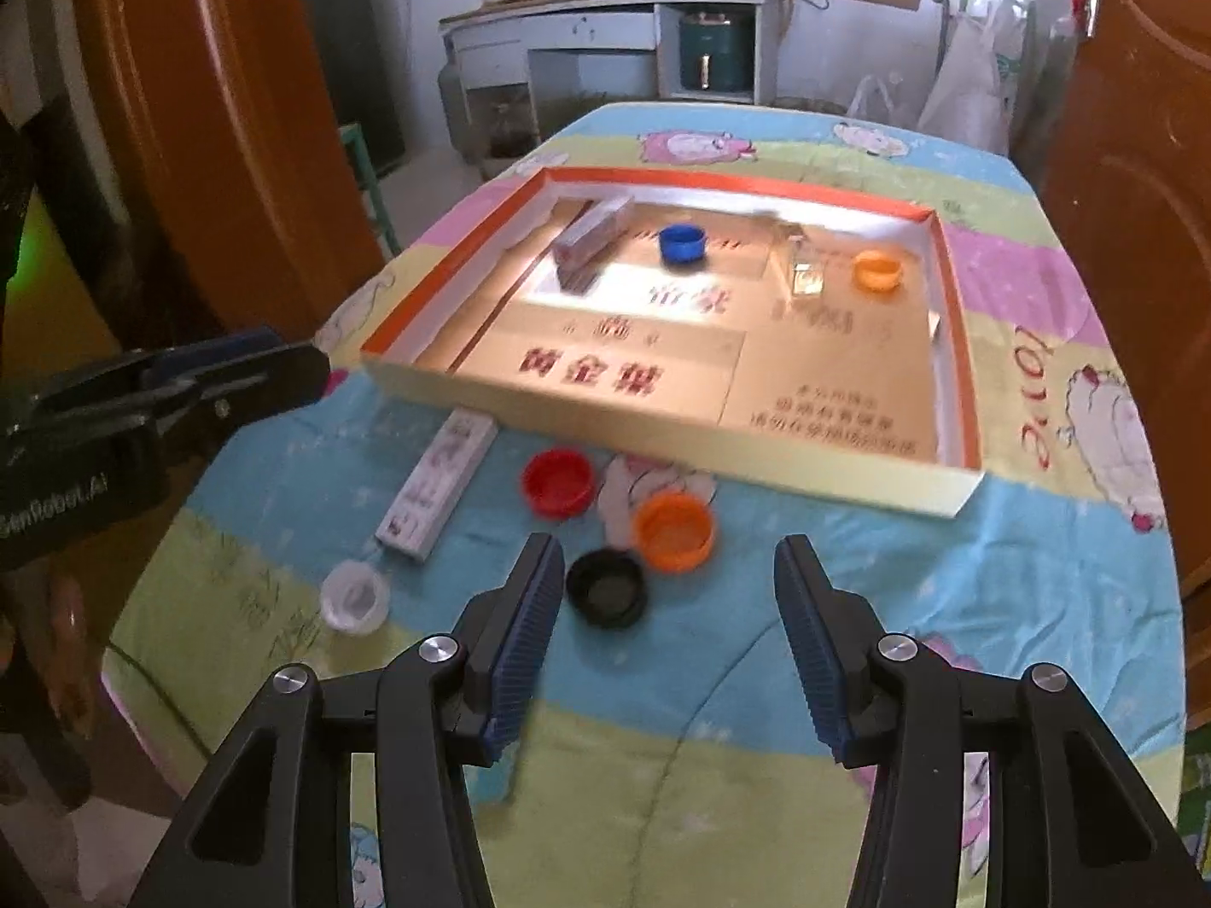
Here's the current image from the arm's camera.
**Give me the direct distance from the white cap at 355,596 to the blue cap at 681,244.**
27.7 centimeters

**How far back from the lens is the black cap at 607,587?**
18.2 centimeters

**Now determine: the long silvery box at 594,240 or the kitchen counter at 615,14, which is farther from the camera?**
The kitchen counter

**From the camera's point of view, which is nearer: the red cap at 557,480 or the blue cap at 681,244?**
The red cap

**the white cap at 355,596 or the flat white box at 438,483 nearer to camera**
The white cap

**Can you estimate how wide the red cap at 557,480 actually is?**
3.2 centimeters

